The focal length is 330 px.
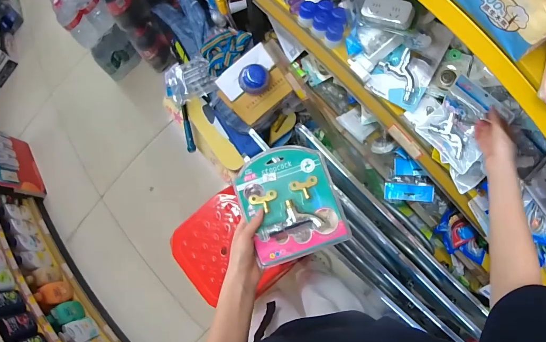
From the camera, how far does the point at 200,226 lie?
2.993ft

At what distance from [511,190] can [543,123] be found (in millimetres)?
126

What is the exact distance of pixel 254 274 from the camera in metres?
0.458

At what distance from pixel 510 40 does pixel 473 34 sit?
0.149 ft

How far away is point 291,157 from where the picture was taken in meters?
0.514

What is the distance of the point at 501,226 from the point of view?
0.352 meters

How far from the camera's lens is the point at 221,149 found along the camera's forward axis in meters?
1.084

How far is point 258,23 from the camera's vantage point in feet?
2.970

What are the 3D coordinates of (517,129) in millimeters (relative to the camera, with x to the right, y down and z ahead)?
(476, -92, 505)

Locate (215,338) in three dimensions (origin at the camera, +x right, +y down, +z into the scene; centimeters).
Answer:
(-8.9, 21.8, 39.3)

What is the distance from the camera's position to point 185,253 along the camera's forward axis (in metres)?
0.904

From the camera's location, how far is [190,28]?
1.094 m

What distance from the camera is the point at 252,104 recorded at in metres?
0.918

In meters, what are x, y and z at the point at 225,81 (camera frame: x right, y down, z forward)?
(-0.147, -0.259, 0.922)
